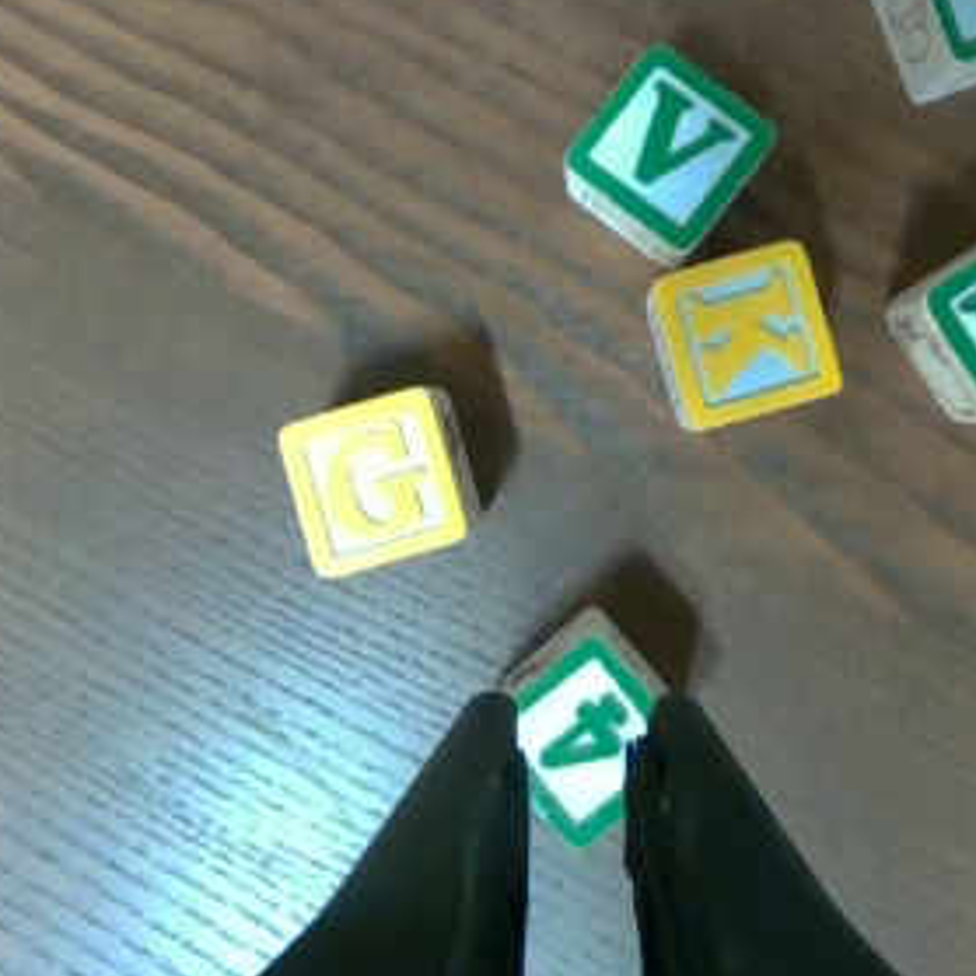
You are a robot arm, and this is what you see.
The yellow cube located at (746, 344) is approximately 1.2 inches in width.
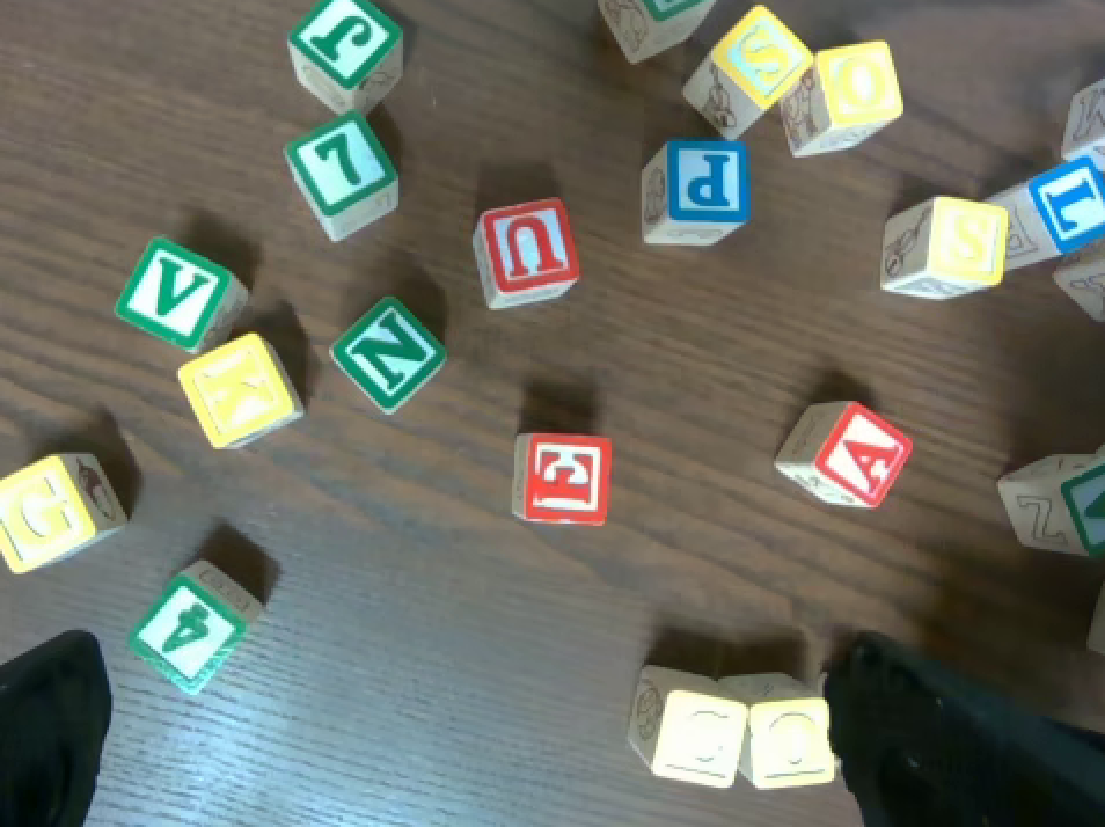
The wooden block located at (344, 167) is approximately 1.2 inches in width.
